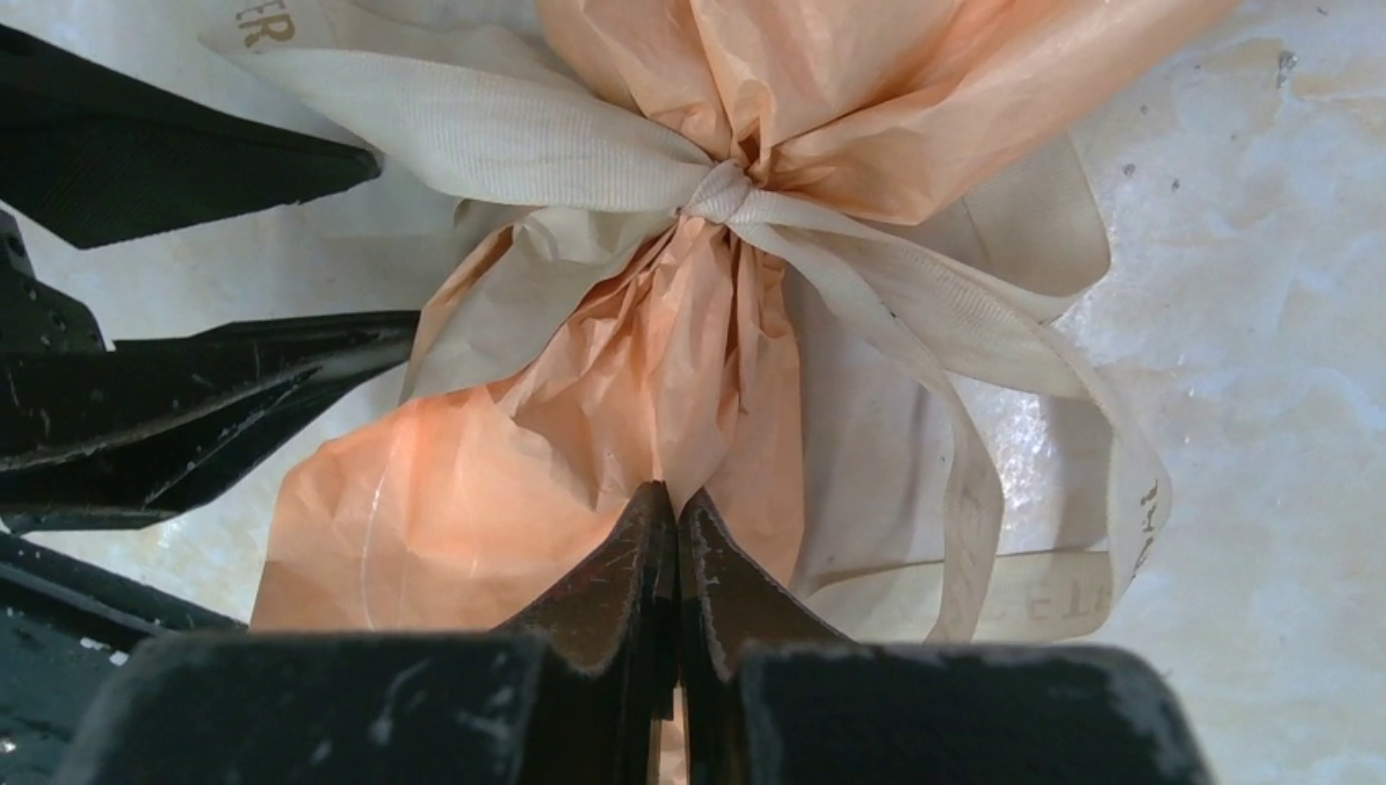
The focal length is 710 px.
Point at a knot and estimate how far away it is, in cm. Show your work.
Pixel: (724, 188)
Edge pixels: (703, 219), (740, 166)
Size in pixels = √((740 − 703)² + (219 − 166)²) = 65 px
Real size ≈ 1.1 cm
Depth = focal length × real size / size in pixels = 710 × 1.1 / 65 = 12.0 cm
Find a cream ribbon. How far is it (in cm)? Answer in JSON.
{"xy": [492, 126], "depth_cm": 11.9}
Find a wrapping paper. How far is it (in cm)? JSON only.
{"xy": [863, 110], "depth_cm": 11.7}
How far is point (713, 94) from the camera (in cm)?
12.0
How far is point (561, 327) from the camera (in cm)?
13.9
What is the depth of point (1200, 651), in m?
0.18
